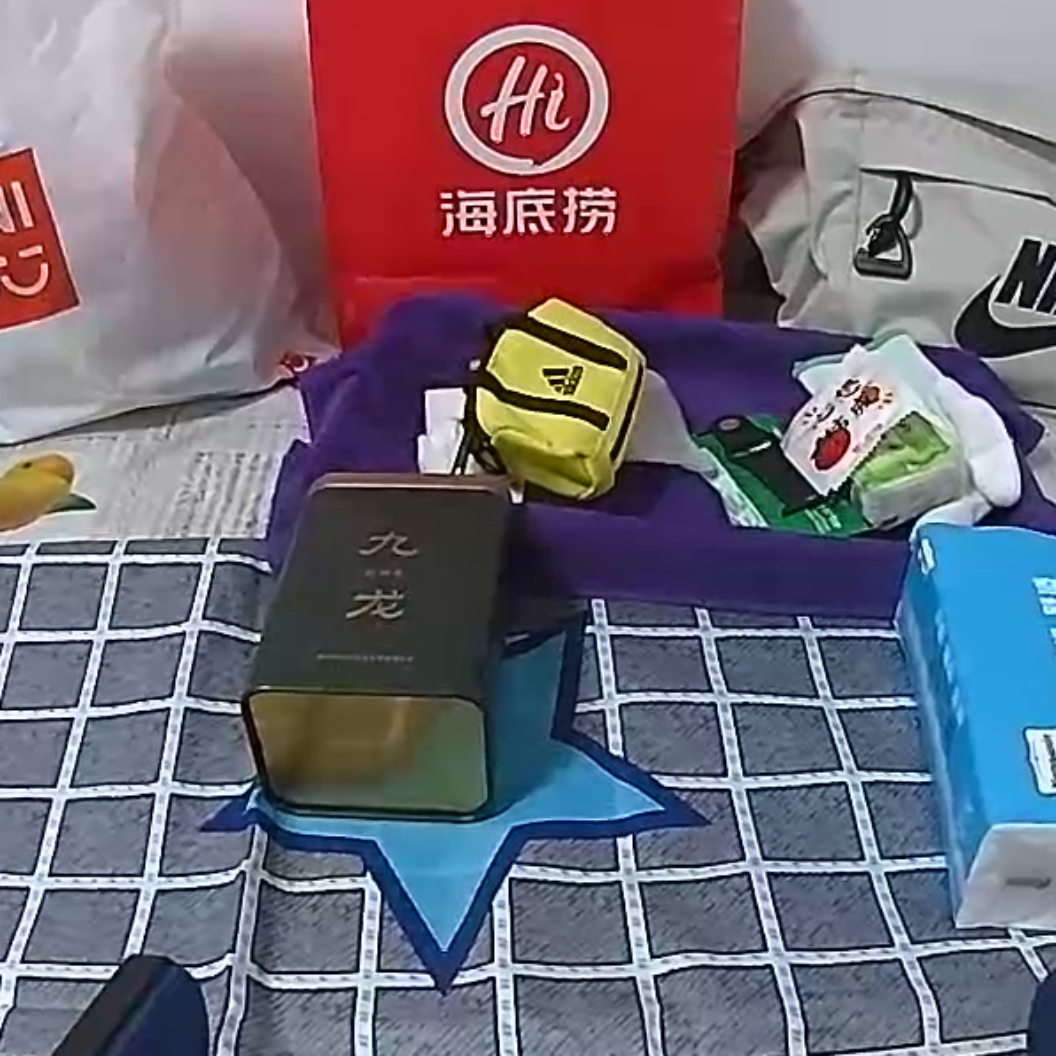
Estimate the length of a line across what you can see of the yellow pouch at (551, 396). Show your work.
Real span ≈ 7.5 cm
Endpoints: (472, 369), (633, 424)
Apparent span = √((633 - 472)² + (424 - 369)²) = 170 px
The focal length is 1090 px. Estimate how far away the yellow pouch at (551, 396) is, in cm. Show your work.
Distance = focal length · real span / apparent span = 1090 · 7.5 / 170 = 48.1 cm
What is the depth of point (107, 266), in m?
0.462
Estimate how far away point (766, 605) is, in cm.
45.4
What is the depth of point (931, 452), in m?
0.476
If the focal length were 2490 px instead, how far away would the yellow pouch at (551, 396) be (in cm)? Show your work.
Distance = focal length · real span / apparent span = 2490 · 7.5 / 170 = 109.9 cm
